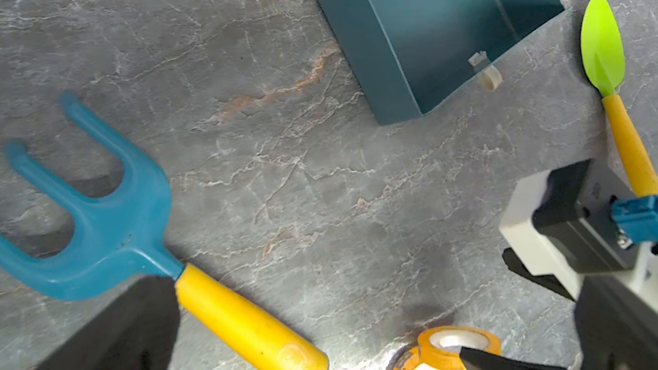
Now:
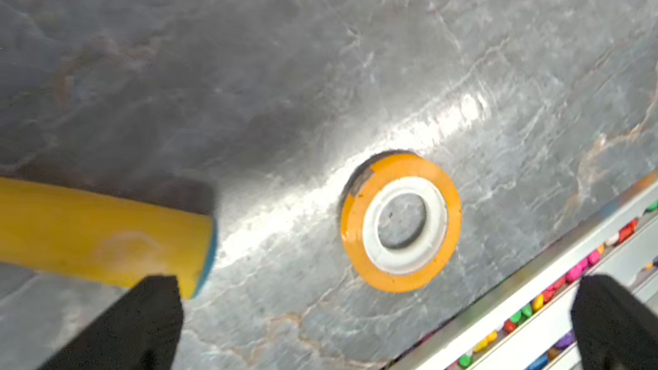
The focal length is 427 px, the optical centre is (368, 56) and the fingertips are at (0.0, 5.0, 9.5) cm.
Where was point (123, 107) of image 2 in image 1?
[290, 269]
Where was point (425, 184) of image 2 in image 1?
out of view
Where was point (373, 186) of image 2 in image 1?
[412, 364]
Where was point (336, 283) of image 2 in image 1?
out of view
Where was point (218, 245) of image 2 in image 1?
out of view
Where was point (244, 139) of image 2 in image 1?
[343, 307]
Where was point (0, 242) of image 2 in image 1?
[235, 331]
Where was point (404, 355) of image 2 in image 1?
out of view
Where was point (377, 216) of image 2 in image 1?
out of view
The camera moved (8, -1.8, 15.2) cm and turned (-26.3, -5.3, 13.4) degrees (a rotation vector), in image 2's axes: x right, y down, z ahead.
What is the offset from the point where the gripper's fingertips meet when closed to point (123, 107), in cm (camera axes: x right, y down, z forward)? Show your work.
Same point in image 1: (290, 269)
Lens distortion: small
Corrected for the turn = (290, 269) rotated by (26.3, 5.3, -13.4) degrees = (361, 64)
Parallax in x = 361 - 123 = 238 px
Pixels from centre = 361 - 368 = -7 px
Depth = (focal length · move right - pixels from centre · move ahead) / parallax = (427 · 8 - (-7) · 15.2) / 238 = (3416 - (-106.4)) / 238 = 3522.4 / 238 = 14.8 cm
Right of the camera = (x - centre x) · depth / focal length = (123 - 368) · 14.8 / 427 = -8.5 cm
Down from the camera = (y - centre y) · depth / focal length = (107 - 56) · 14.8 / 427 = 1.8 cm
Offset = (right, down, depth) - fingertips = (-8.5, 1.8, 14.8) - (0.0, 5.0, 9.5) = (-8.5, -3.2, 5.3) cm
Between the fingers? no
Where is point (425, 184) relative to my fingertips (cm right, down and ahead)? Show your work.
Same point in image 1: out of view, so can't triangulate
Depth by eye ≈ 18.6 cm
Right of the camera ≈ 2.5 cm
Down from the camera ≈ 5.2 cm
Offset = (right, down, depth) - fingertips = (2.5, 5.2, 18.6) - (0.0, 5.0, 9.5) = (2.5, 0.2, 9.1) cm
Between the fingers? no
